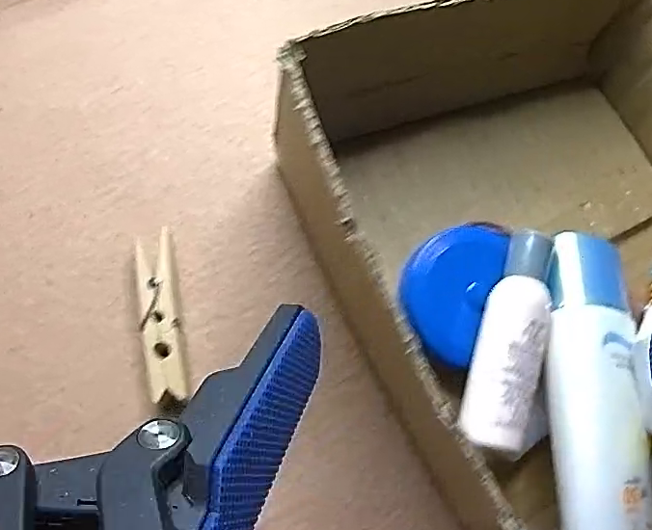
nearest pick (the white sunscreen bottle at (603, 425), pixel (166, 205)): the white sunscreen bottle at (603, 425)
range the white sunscreen bottle at (603, 425) to the cardboard box at (328, 174): 10.6 centimetres
the cardboard box at (328, 174) depth (from camera): 15.2 centimetres
the small pink bottle at (506, 367) vs the wooden clothespin at (159, 319) nearer: the small pink bottle
camera depth of pixel (59, 209): 20.6 centimetres
Euclidean distance the small pink bottle at (506, 367) to the blue lid at (448, 290): 3.3 centimetres
